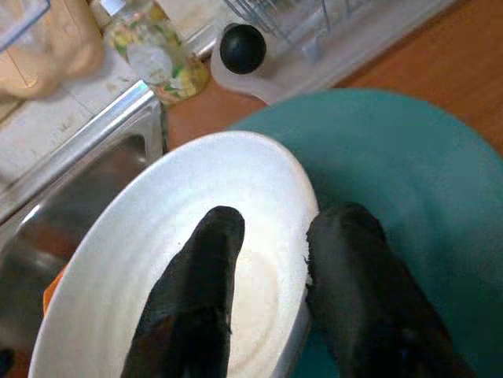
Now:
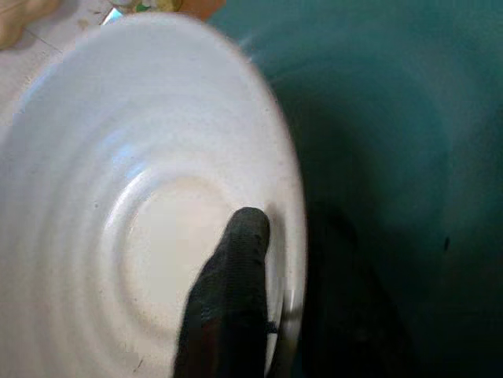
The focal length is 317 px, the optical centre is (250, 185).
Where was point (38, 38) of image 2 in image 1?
[70, 94]
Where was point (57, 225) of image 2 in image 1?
[85, 286]
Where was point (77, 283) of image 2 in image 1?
[94, 342]
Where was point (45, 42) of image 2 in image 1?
[75, 98]
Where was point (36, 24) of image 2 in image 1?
[71, 83]
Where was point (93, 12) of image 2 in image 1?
[122, 80]
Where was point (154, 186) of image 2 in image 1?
hidden
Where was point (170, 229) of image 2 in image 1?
hidden
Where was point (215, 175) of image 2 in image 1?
hidden
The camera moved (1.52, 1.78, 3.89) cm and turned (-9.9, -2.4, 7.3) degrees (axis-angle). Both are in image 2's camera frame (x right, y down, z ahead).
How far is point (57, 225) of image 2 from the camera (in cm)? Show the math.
Match in image 1: (85, 286)
Lens distortion: small
Without the rotation = (85, 286) rotated by (9.9, 2.4, -7.3) degrees = (118, 245)
Shift in x = 118 − 57 = 61 px
Pixels from centre = 118 − 250 = -132 px
Depth = (focal length × move right − pixels from centre × move ahead) ÷ shift = (317 × 1.52 − (-132) × 3.89) ÷ 61 = (481.84 − (-513.48)) ÷ 61 = 995.32 ÷ 61 = 16.3 cm
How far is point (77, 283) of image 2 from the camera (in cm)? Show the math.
Match in image 1: (94, 342)
Lens distortion: small
Without the rotation = (94, 342) rotated by (9.9, 2.4, -7.3) degrees = (136, 292)
Shift in x = 136 − 77 = 59 px
Pixels from centre = 136 − 250 = -114 px
Depth = (focal length × move right − pixels from centre × move ahead) ÷ shift = (317 × 1.52 − (-114) × 3.89) ÷ 59 = (481.84 − (-443.46)) ÷ 59 = 925.3 ÷ 59 = 15.7 cm
